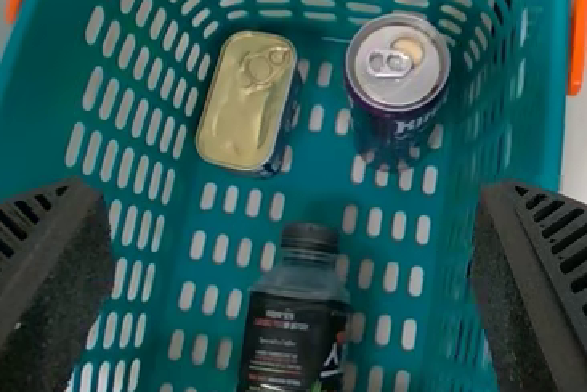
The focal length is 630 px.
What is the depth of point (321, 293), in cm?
39.0
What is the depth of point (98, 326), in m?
0.385
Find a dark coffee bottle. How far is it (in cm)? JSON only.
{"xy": [292, 383], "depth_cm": 37.4}
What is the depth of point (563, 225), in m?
0.104
